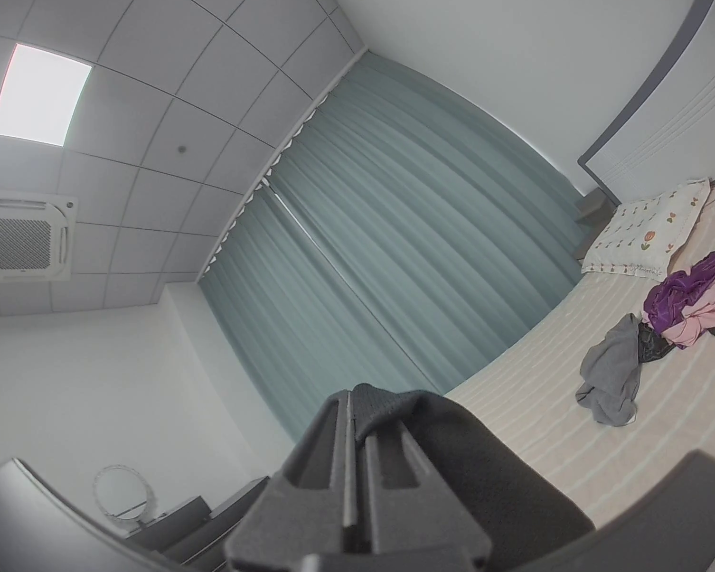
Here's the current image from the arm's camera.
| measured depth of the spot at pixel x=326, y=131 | 2.0 m |
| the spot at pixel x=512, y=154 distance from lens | 1.4 m |
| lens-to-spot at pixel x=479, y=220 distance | 1.6 m |
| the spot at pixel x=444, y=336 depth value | 1.7 m |
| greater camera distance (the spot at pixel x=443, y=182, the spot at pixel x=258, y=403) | the spot at pixel x=258, y=403 |
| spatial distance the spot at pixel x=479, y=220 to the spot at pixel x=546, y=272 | 0.6 m |
